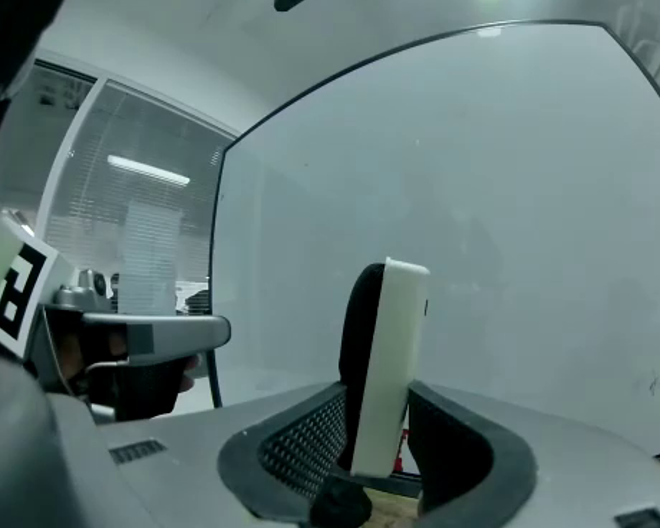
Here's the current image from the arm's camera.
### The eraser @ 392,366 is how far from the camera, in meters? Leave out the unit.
0.088

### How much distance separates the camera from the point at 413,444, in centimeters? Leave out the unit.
7.5

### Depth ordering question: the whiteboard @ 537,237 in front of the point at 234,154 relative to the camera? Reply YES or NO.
YES

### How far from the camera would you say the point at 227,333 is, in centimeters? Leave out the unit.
15.7

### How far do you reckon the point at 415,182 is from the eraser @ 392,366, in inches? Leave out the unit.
11.7

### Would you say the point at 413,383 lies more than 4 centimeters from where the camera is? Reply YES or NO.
YES

